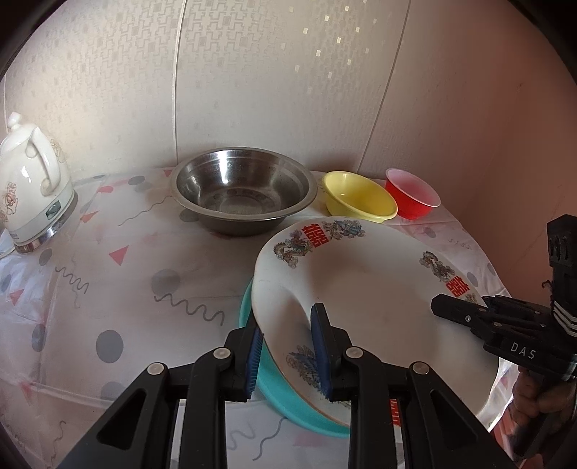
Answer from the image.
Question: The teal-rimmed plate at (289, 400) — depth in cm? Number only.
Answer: 13

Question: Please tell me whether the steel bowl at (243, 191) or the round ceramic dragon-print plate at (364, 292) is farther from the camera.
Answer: steel bowl

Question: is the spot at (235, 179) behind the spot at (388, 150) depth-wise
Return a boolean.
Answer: False

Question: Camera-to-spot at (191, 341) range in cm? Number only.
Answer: 16

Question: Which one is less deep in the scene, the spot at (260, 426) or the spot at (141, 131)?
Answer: spot at (260, 426)

